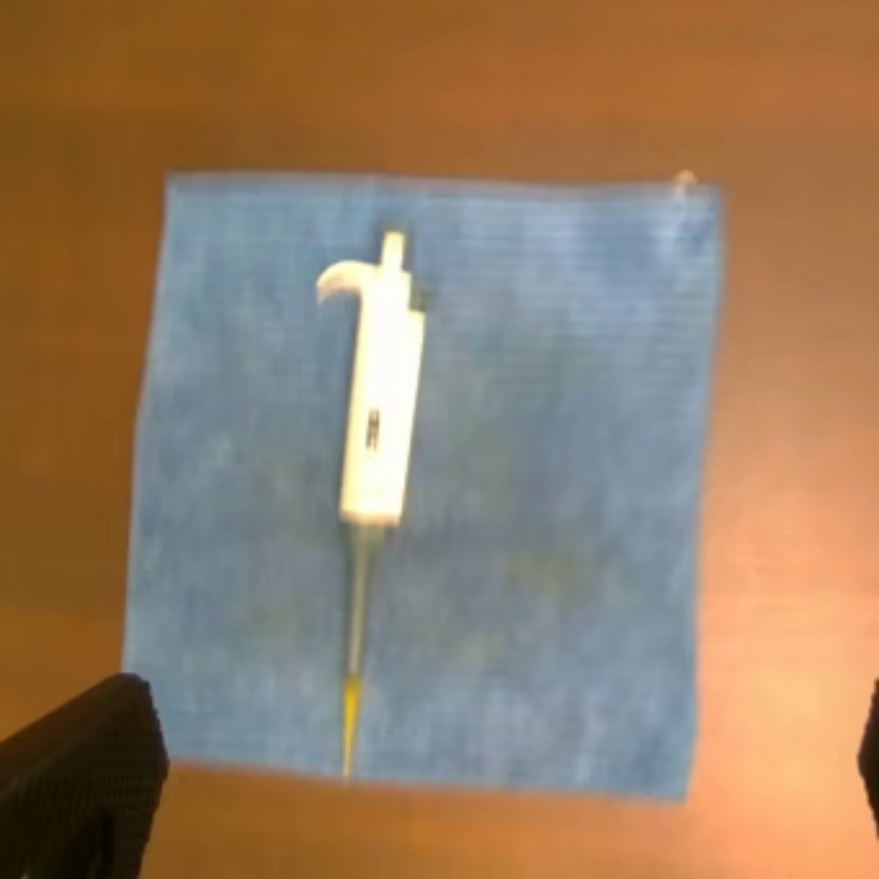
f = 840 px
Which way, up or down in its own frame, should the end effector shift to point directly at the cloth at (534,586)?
Move down.
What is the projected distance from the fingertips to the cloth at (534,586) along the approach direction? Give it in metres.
0.265 metres ahead.
